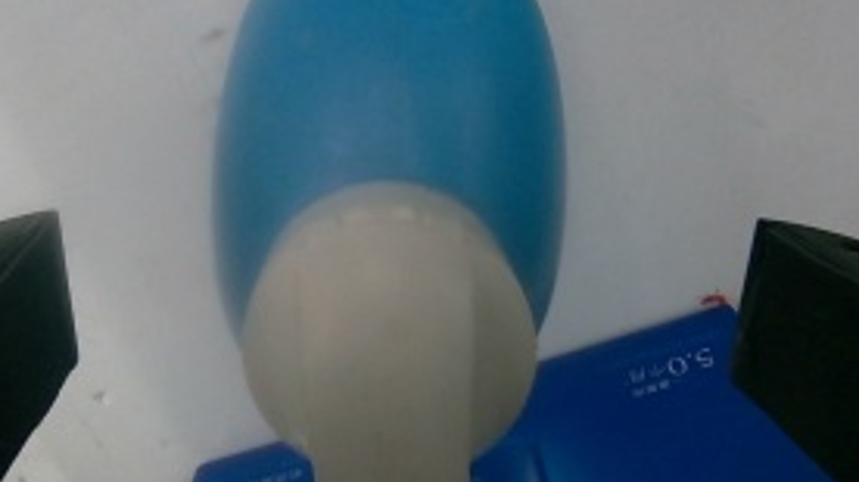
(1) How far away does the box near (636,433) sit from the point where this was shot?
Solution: 0.232m.
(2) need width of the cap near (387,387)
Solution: 0.031m.
